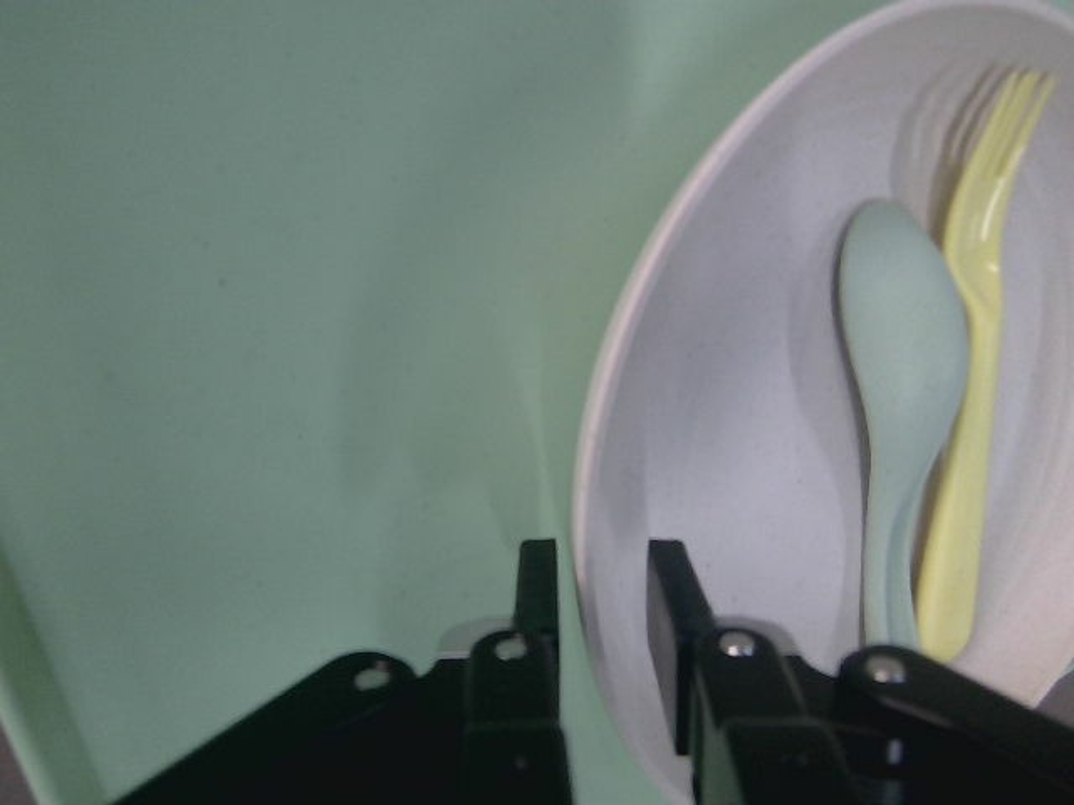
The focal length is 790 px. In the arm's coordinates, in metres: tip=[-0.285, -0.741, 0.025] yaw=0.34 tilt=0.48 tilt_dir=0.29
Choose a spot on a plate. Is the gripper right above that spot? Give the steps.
Plate: pixel (724, 436)
Where the gripper would land: (607, 590)
Gap right in the picture ≈ 0.038 m
Gap up in the picture ≈ 0.025 m
Picture right, in the arm's axes = (cos(yaw), sin(yaw)) = (cos(0.34), sin(0.34)) = (0.943, 0.333)
Picture up, in the arm's axes = (-sin(yaw), cos(yaw)) = (-0.333, 0.943)
Move = gap right × picture right + gap up × picture up = 0.038 × (0.943, 0.333) + 0.025 × (-0.333, 0.943) = (0.028, 0.036) m
Goal = tip + move = (-0.285, -0.741) + (0.028, 0.036) = (-0.257, -0.705) m
Distance to move = √(0.028² + 0.036²) = 0.046 m
Lined up (within 0.02 m)? 0.046 ≥ 0.02, so no
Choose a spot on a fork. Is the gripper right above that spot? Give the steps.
Fork: pixel (980, 336)
Where the gripper would land: (607, 590)
Gap right in the picture ≈ 0.112 m
Gap up in the picture ≈ 0.043 m
Picture right, in the arm's axes = (cos(yaw), sin(yaw)) = (cos(0.34), sin(0.34)) = (0.943, 0.333)
Picture up, in the arm's axes = (-sin(yaw), cos(yaw)) = (-0.333, 0.943)
Move = gap right × picture right + gap up × picture up = 0.112 × (0.943, 0.333) + 0.043 × (-0.333, 0.943) = (0.091, 0.078) m
Goal = tip + move = (-0.285, -0.741) + (0.091, 0.078) = (-0.194, -0.663) m
Distance to move = √(0.091² + 0.078²) = 0.120 m
Lined up (within 0.02 m)? 0.120 ≥ 0.02, so no
